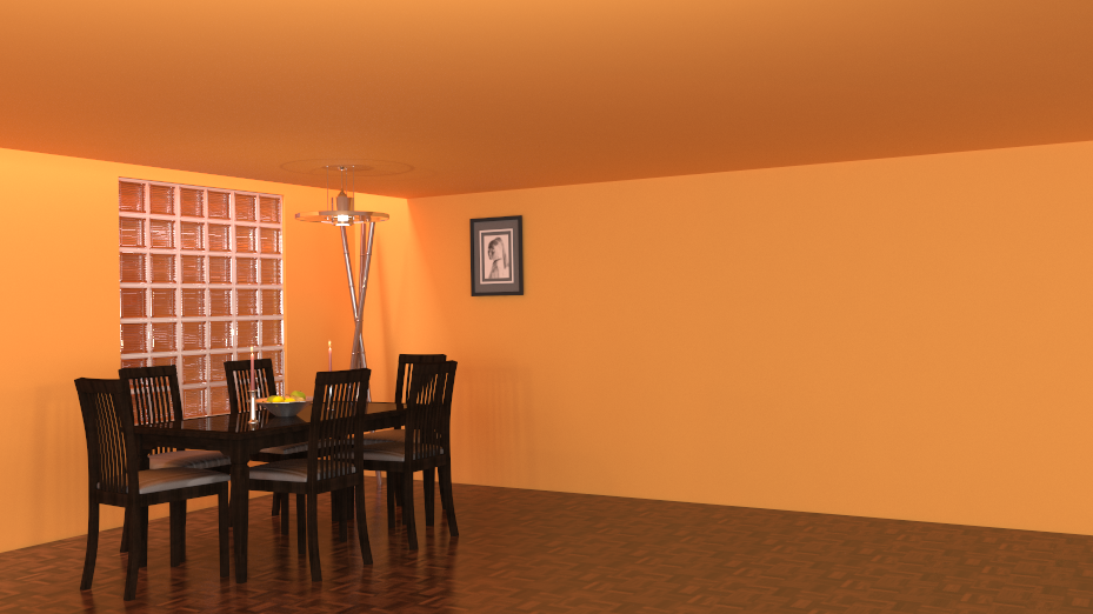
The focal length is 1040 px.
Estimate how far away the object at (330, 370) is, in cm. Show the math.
Endpoints: (329, 340), (331, 393)
Physical span ≈ 24.4 cm
Apparent span = √((331 − 329)² + (393 − 340)²) = 53 px
Distance from the camera = focal length × physical span ÷ apparent span = 1040 × 24.4 ÷ 53 = 478.8 cm
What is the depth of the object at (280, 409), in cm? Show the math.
Endpoints: (255, 405), (312, 406)
Physical span ≈ 25.0 cm
Apparent span = √((312 − 255)² + (406 − 405)²) = 57 px
Distance from the camera = focal length × physical span ÷ apparent span = 1040 × 25.0 ÷ 57 = 456.1 cm
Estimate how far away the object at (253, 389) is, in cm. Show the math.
Endpoints: (253, 346), (253, 423)
Physical span ≈ 31.8 cm
Apparent span = 423 − 346 = 77 px
Distance from the camera = focal length × physical span ÷ apparent span = 1040 × 31.8 ÷ 77 = 429.5 cm
